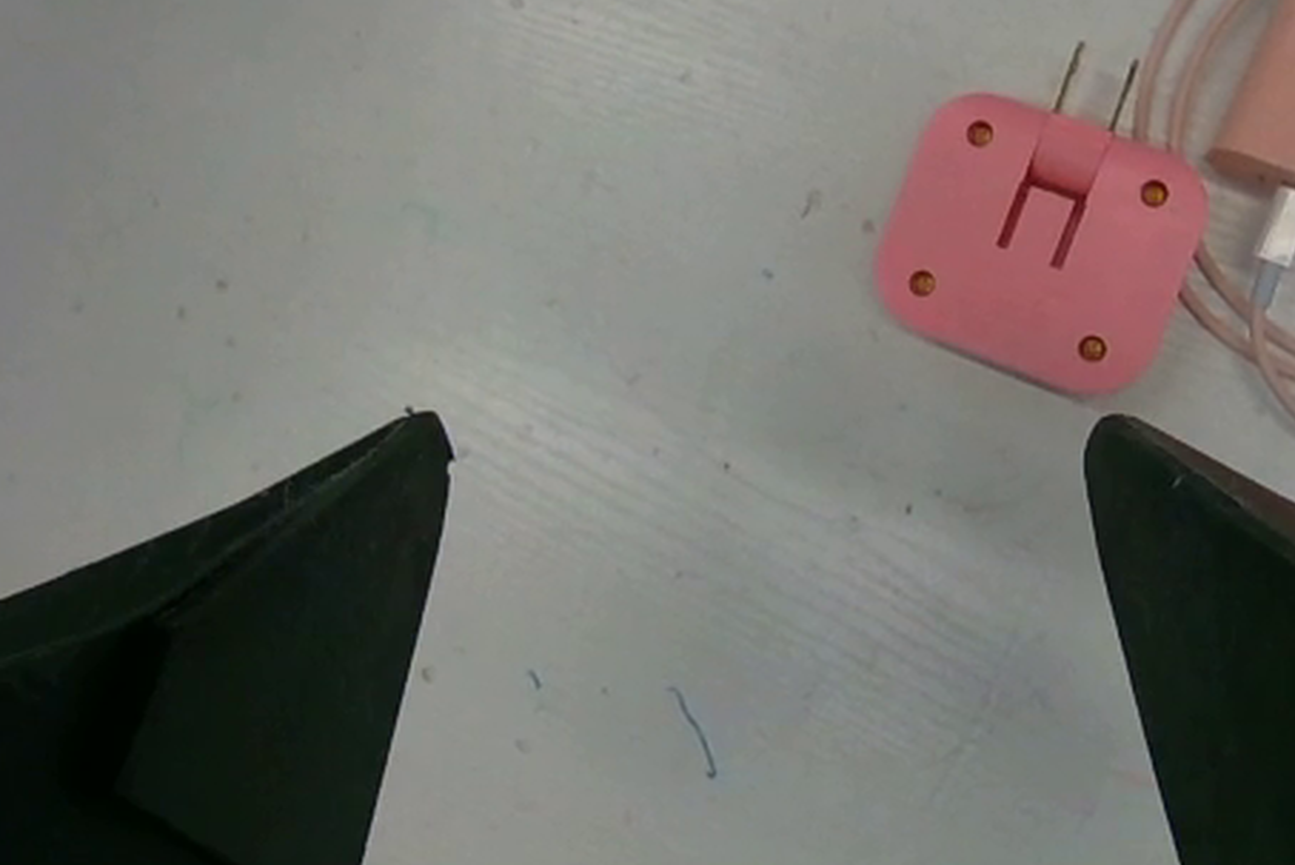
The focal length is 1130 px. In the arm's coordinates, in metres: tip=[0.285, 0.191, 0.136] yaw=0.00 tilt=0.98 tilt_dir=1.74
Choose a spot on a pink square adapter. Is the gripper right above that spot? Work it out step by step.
Pink square adapter: at (1042, 235)
Going straight down, the gripper lands at: (897, 425)
Offset right in the image ≈ 0.035 m
Offset up in the image ≈ 0.042 m
Image right, in the arm's axes = (cos(yaw), sin(yaw)) = (cos(0.00), sin(0.00)) = (1.000, 0.000)
Image up, in the arm's axes = (-sin(yaw), cos(yaw)) = (0.000, 1.000)
Move = offset right * image right + offset up * image up = 0.035 * (1.000, 0.000) + 0.042 * (0.000, 1.000) = (0.035, 0.042) m
Target = tip + move = (0.285, 0.191) + (0.035, 0.042) = (0.320, 0.233) m
Distance to move = sqrt(0.035^2 + 0.042^2) = 0.055 m
Lined up (within 0.02 m)? 0.055 >= 0.02, so no
